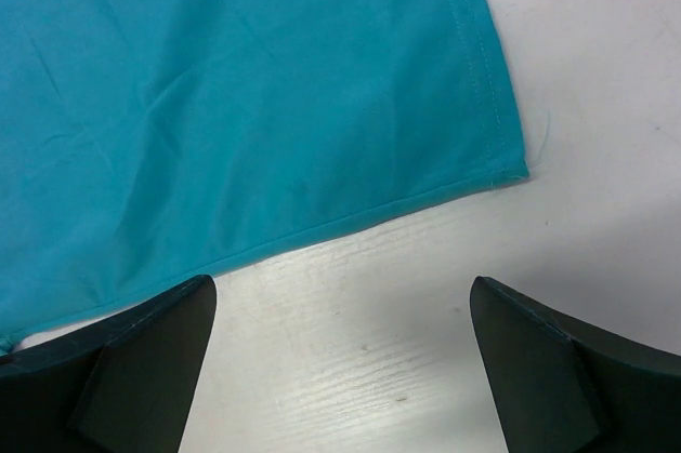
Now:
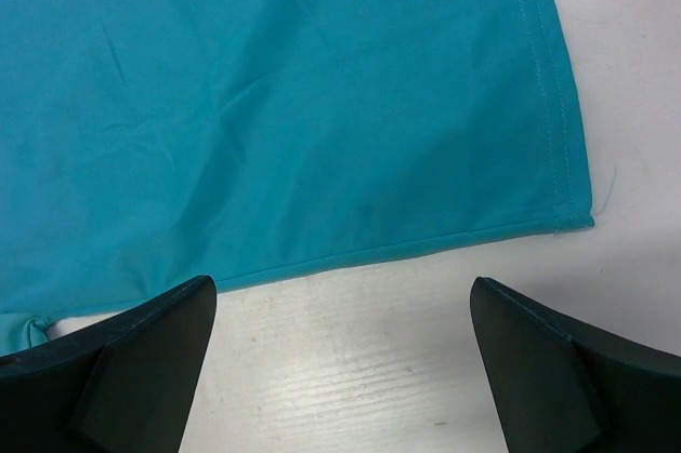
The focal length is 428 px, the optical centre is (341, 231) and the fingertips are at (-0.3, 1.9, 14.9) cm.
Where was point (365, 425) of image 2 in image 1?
[327, 409]
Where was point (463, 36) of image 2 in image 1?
out of view
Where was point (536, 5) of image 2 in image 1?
out of view
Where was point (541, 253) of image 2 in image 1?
[481, 211]
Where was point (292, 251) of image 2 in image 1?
[235, 240]
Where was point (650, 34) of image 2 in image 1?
out of view
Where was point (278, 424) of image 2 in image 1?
[243, 417]
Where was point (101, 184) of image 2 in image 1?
[47, 197]
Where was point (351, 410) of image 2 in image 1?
[311, 395]
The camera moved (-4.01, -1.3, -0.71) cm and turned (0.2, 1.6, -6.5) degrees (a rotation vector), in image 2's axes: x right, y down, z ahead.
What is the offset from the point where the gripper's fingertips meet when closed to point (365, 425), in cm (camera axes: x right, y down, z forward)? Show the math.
Same point in image 1: (327, 409)
Lens distortion: small
With the camera's turn undone = (327, 409) rotated by (-0.2, -1.6, 6.5) degrees = (295, 408)
Disparity in x = 295 − 365 = -70 px
Pixels from centre = 295 − 341 = -46 px
Depth = (focal length × move right − pixels from centre × move ahead) / disparity = (428 × (-4.01) − (-46) × (-0.71)) / (-70) = (-1716.28 − 32.66) / (-70) = -1748.94 / (-70) = 25.0 cm
Right of the camera = (x − centre x) × depth / focal length = (365 − 341) × 25.0 / 428 = 1.4 cm
Down from the camera = (y − centre y) × depth / focal length = (425 − 231) × 25.0 / 428 = 11.3 cm
From the fingertips = (right, down, depth) − fingertips = (1.4, 11.3, 25.0) − (-0.3, 1.9, 14.9) = (1.7, 9.4, 10.1) cm
Between the fingers? no
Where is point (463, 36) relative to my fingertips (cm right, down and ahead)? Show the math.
Same point in image 1: out of view, so can't triangulate
Estimated depth ≈ 23.7 cm
Right of the camera ≈ 6.9 cm
Down from the camera ≈ -11.0 cm
From the fingertips = (right, down, depth) − fingertips = (6.9, -11.0, 23.7) − (-0.3, 1.9, 14.9) = (7.2, -12.9, 8.8) cm
Between the fingers? no
